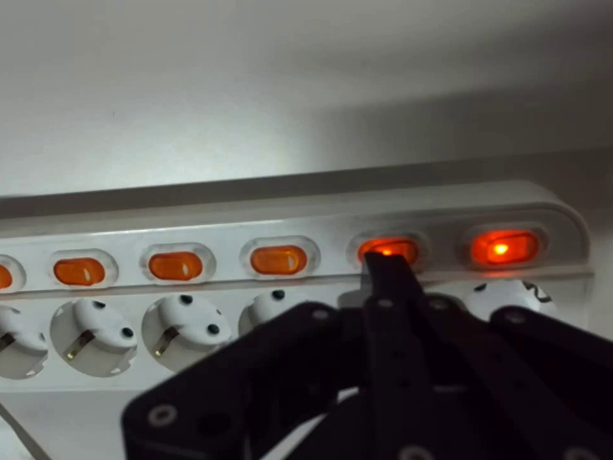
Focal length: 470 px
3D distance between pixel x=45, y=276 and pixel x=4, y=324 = 2 in
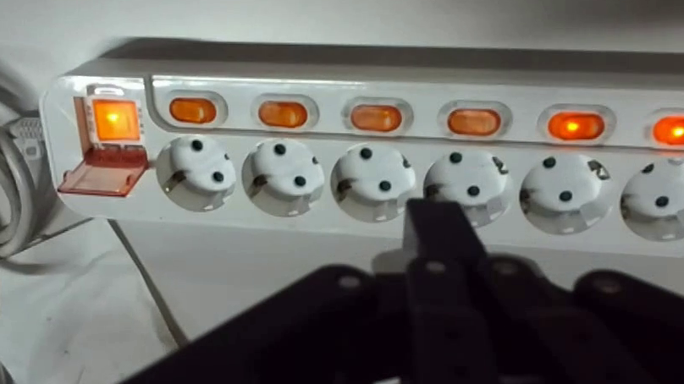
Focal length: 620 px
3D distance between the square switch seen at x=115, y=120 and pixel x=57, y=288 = 5 in
